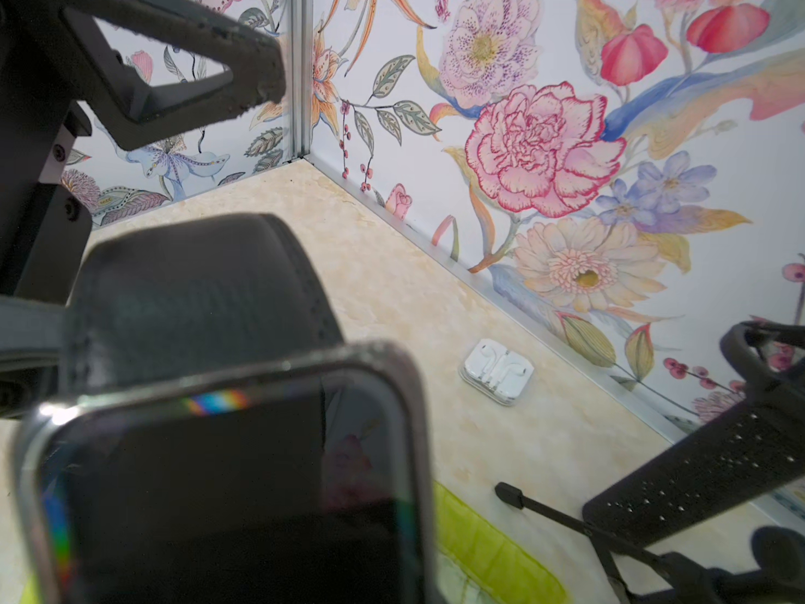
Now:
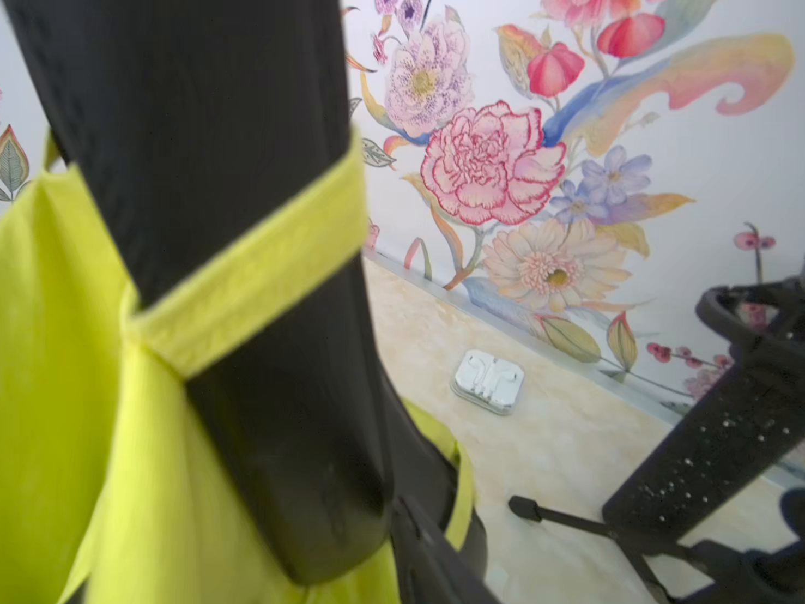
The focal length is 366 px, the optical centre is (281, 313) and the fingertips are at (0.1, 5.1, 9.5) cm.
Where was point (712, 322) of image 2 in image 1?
[732, 358]
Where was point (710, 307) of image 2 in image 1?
[735, 343]
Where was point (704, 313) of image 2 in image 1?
[727, 348]
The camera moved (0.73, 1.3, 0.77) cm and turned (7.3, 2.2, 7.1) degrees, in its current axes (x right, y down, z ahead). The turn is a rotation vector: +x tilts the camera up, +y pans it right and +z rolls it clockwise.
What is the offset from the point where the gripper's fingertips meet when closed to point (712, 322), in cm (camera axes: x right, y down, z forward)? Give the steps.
Match in image 1: (732, 358)
Lens distortion: small, but non-square pixels can throw off triangulation
Depth by eye ≈ 20.1 cm
Right of the camera = (x - centre x) × depth / focal length = (712 - 281) × 20.1 / 366 = 23.7 cm
Down from the camera = (y - centre y) × depth / focal length = (322 - 313) × 20.1 / 366 = 0.5 cm
Offset = (right, down, depth) - fingertips = (23.7, 0.5, 20.1) - (0.1, 5.1, 9.5) = (23.6, -4.6, 10.6) cm
Between the fingers? no
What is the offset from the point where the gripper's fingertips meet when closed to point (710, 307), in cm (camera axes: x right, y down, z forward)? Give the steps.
Match in image 1: (735, 343)
Lens distortion: small, but non-square pixels can throw off triangulation
Depth by eye ≈ 20.3 cm
Right of the camera = (x - centre x) × depth / focal length = (710 - 281) × 20.3 / 366 = 23.8 cm
Down from the camera = (y - centre y) × depth / focal length = (307 - 313) × 20.3 / 366 = -0.3 cm
Offset = (right, down, depth) - fingertips = (23.8, -0.3, 20.3) - (0.1, 5.1, 9.5) = (23.7, -5.4, 10.8) cm
Between the fingers? no
